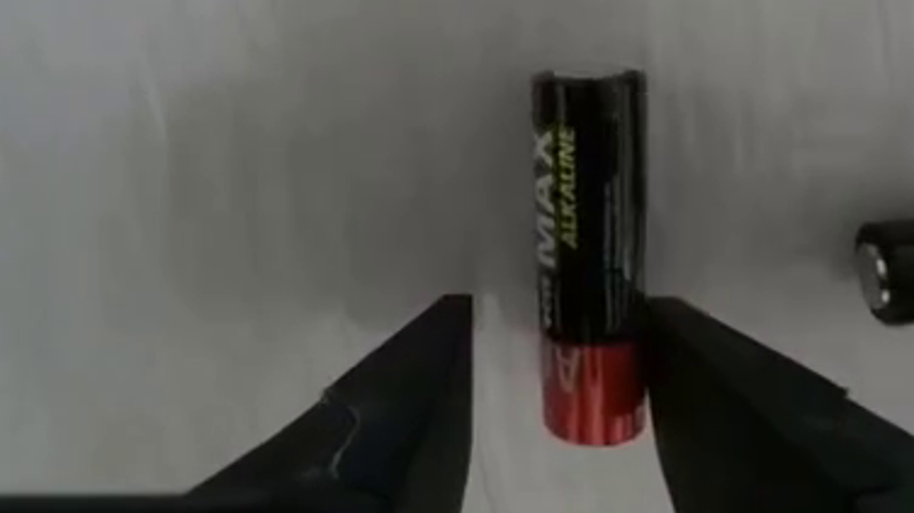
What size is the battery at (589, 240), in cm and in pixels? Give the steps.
Real size ~ 4.5 cm
Edges: (589, 79), (589, 443)
Apparent size = 443 - 79 = 364 px
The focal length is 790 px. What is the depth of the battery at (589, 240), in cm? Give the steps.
Depth = focal length * real size / apparent size = 790 * 4.5 / 364 = 9.8 cm
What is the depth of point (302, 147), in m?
0.111
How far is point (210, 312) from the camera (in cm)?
11.9
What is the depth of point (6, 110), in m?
0.113
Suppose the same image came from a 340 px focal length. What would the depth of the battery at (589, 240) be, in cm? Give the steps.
Depth = focal length * real size / apparent size = 340 * 4.5 / 364 = 4.2 cm
